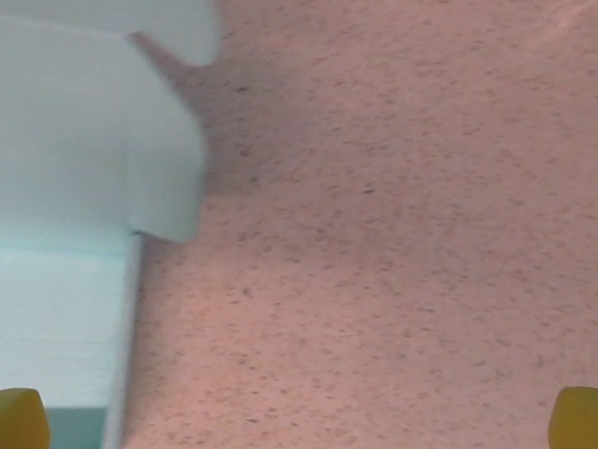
how far away is pixel x=5, y=430 from the camera in this shot 3.2 inches
how far away is pixel x=87, y=186 from the camera in this shot 8.3 inches
how far away is pixel x=566, y=284 from the camera in this shot 13.5 inches
